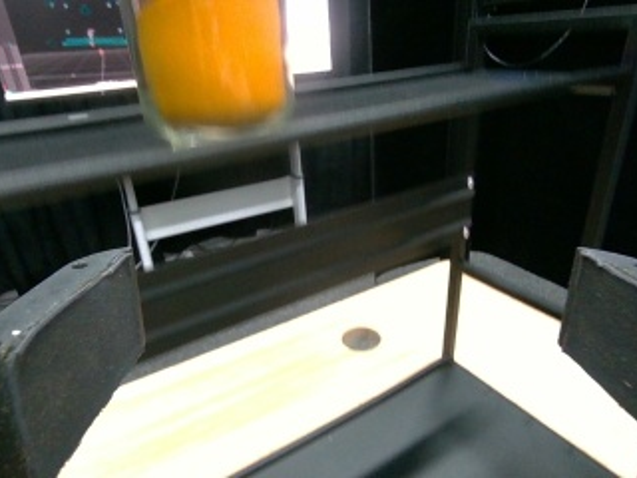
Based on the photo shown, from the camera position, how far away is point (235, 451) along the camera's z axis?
344 mm

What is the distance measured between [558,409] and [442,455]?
12.0 cm

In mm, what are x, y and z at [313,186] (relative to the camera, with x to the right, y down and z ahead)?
(-23, -225, 1848)

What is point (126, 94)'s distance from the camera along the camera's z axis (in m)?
1.438

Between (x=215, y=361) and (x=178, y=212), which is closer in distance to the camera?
(x=215, y=361)

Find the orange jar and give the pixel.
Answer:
[210, 60]

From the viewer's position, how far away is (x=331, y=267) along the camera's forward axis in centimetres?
27.6

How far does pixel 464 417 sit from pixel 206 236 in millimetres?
1655

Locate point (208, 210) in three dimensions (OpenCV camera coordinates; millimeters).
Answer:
(-410, -107, 1594)

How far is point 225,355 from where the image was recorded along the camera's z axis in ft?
1.496

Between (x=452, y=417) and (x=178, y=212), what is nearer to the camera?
(x=452, y=417)

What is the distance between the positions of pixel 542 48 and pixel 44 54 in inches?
54.99

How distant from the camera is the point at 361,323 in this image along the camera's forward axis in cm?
49.9

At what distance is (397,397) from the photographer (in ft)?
1.273

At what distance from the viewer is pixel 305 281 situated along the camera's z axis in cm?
26.8

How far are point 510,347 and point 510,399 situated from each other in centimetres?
7.8

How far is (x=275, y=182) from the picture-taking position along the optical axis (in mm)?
1682

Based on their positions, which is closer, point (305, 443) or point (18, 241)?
point (305, 443)
